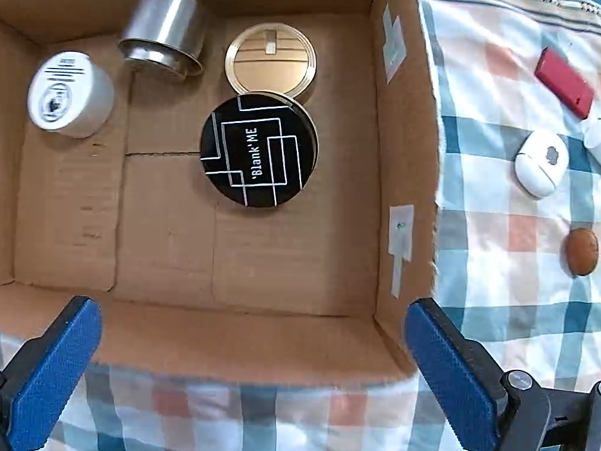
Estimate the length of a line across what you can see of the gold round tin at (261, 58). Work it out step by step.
Real size ≈ 6.5 cm
Opposite edges: (225, 55), (317, 64)
Apparent size = √((317 − 225)² + (64 − 55)²) = 92 px
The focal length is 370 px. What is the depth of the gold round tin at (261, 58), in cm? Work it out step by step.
Distance from the camera = focal length × real size / apparent size = 370 × 6.5 / 92 = 26.1 cm
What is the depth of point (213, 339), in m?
0.20
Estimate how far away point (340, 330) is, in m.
0.22
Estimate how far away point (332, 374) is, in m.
0.15
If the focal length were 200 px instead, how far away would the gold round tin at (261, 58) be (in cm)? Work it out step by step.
Distance from the camera = focal length × real size / apparent size = 200 × 6.5 / 92 = 14.1 cm
